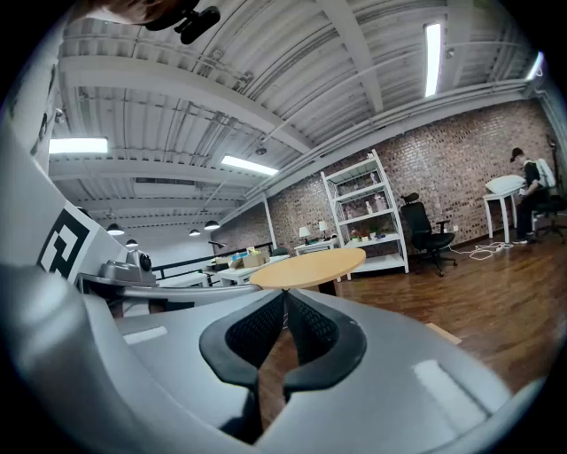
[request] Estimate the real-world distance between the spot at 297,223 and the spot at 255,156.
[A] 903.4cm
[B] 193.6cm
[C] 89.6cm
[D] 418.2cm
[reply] [B]
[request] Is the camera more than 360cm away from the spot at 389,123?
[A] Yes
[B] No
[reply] [B]
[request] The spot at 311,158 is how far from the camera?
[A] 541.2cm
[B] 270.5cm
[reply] [B]
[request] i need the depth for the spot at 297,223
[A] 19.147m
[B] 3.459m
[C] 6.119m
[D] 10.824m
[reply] [B]
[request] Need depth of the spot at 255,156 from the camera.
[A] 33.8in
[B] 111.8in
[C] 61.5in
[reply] [B]
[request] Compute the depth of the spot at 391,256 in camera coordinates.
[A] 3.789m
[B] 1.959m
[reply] [B]
